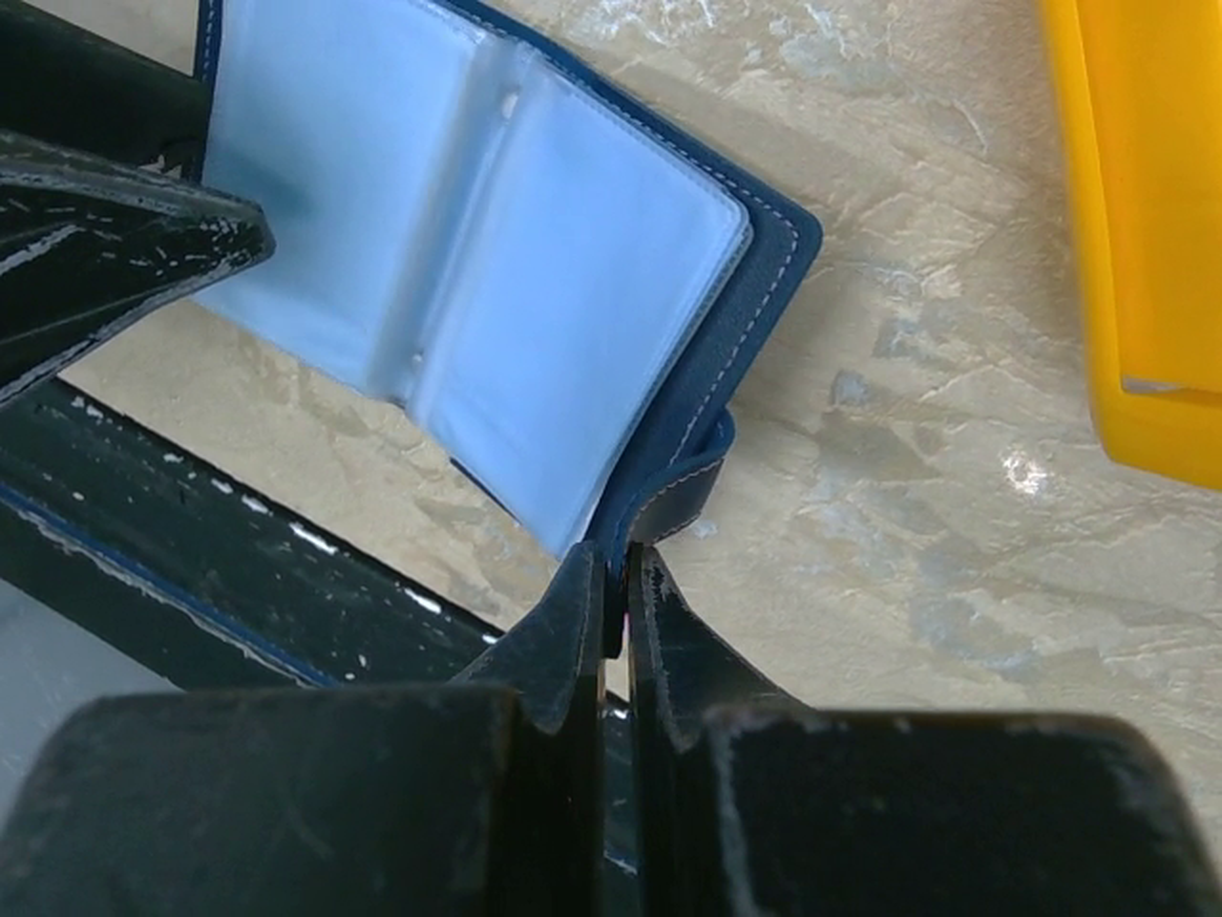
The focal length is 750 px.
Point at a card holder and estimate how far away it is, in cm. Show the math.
Position in the image: (506, 258)
Edge pixels: (362, 390), (575, 67)
Span in the image = √((575 - 362)² + (390 - 67)²) = 387 px
Real span ≈ 9.5 cm
Depth = focal length · real span / span in the image = 750 · 9.5 / 387 = 18.4 cm
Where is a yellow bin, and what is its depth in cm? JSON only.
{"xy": [1135, 62], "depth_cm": 10.0}
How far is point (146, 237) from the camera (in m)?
0.147
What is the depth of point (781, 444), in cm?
18.3
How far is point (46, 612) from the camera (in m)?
0.313
